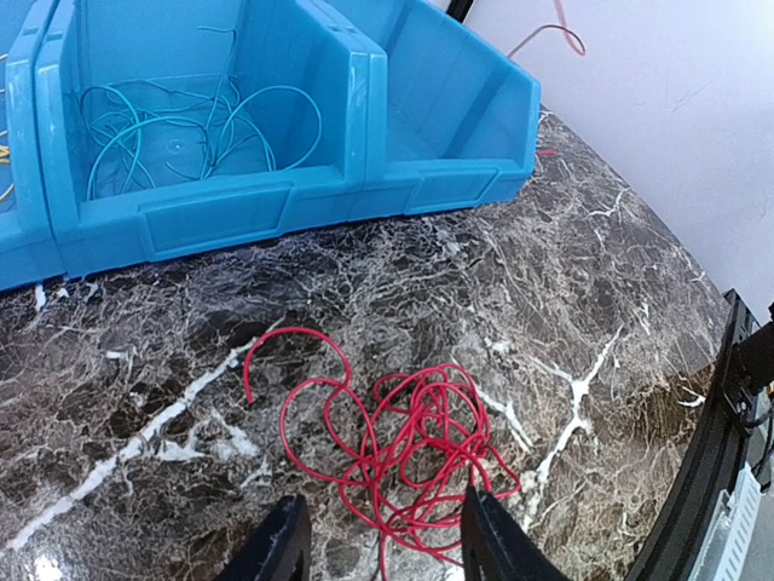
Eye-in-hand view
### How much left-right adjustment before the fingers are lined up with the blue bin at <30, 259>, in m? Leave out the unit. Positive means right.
-0.150

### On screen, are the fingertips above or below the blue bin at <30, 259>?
below

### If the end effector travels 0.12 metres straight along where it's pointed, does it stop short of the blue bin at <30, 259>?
no

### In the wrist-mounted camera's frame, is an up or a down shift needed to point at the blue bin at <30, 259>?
up

